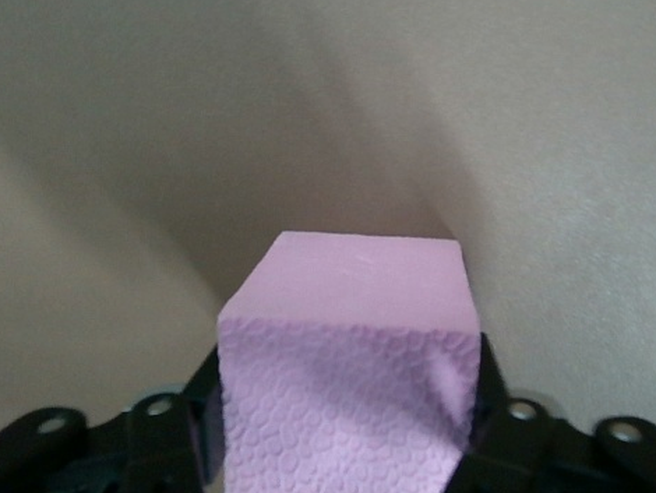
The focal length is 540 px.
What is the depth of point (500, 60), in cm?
16.6
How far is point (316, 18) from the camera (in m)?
0.167
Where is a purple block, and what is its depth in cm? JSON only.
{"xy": [349, 334], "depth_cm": 12.2}
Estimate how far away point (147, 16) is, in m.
0.170
